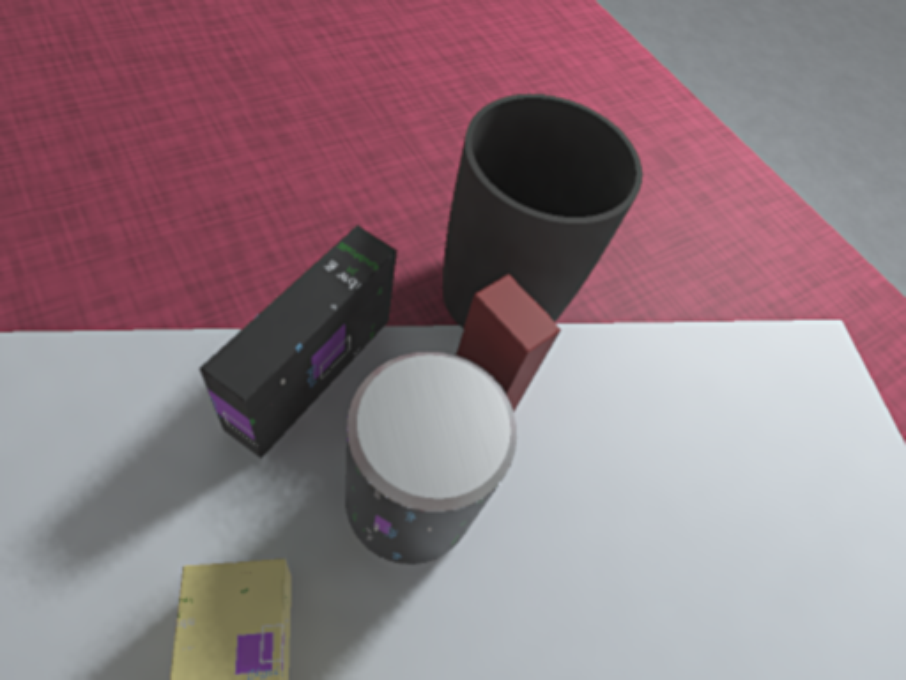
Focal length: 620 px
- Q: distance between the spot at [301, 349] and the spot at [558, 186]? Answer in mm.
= 203
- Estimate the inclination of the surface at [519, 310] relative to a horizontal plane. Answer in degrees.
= 0
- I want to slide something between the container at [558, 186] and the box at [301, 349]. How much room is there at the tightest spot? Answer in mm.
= 36
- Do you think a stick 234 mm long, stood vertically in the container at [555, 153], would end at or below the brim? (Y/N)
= N.
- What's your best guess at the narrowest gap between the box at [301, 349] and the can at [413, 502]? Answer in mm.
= 45
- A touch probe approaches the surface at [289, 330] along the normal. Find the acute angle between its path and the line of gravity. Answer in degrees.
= 0
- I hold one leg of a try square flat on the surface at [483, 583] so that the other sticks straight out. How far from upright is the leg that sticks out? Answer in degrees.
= 0
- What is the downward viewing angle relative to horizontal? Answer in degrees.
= 57
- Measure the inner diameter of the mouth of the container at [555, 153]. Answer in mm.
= 92
